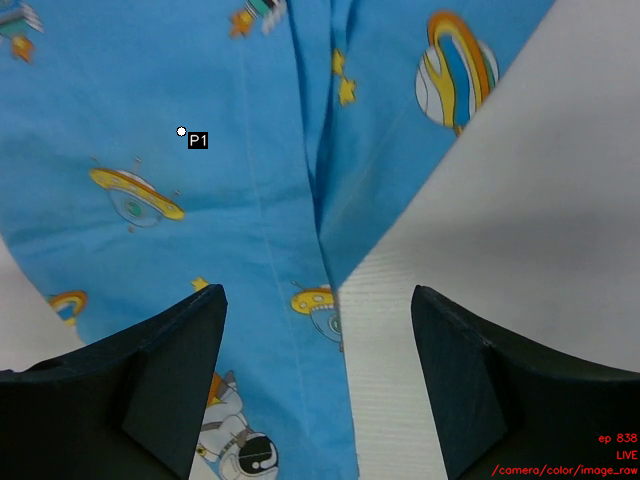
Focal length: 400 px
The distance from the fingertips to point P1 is 134 millimeters.
